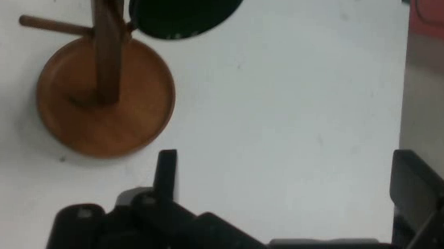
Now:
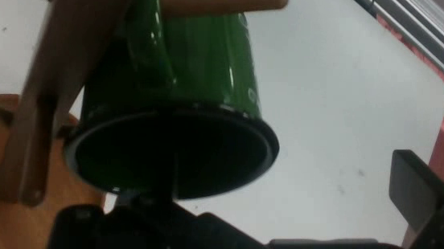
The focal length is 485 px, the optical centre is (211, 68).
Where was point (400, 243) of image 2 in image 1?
[405, 37]
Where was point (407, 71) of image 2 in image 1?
out of view
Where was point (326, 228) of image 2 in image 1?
[343, 46]
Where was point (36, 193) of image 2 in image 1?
[127, 36]
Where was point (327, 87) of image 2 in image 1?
out of view
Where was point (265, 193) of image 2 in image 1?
[286, 39]
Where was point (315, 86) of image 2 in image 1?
out of view
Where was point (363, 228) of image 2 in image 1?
[372, 36]
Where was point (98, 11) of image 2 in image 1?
out of view
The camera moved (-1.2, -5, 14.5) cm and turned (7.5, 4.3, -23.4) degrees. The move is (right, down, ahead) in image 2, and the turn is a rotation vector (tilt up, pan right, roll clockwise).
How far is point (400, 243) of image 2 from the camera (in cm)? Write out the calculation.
Same point in image 1: (405, 37)
Lens distortion: small
Without the rotation = (405, 37) rotated by (-7.5, -4.3, 23.4) degrees = (350, 170)
Disparity in y = 170 - 243 = -73 px
Pixels from centre = 170 - 68 = 102 px
Depth = (focal length · move down - pixels from centre · move ahead) / disparity = (485 · (-5) - 102 · 14.5) / (-73) = (-2425 - 1479) / (-73) = -3904 / (-73) = 53.5 cm
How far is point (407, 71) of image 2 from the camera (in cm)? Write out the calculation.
Same point in image 1: out of view, so can't triangulate
Depth ≈ 67.7 cm
